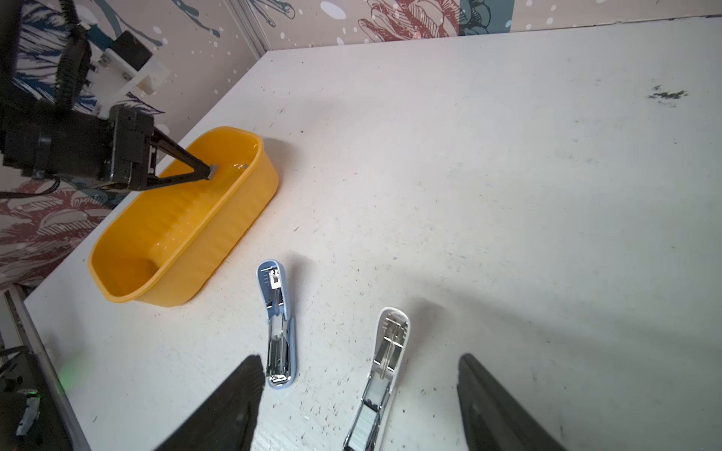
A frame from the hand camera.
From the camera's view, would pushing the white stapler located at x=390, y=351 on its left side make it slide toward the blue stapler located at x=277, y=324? No
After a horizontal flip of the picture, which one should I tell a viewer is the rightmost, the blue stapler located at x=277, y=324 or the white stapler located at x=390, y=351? The blue stapler
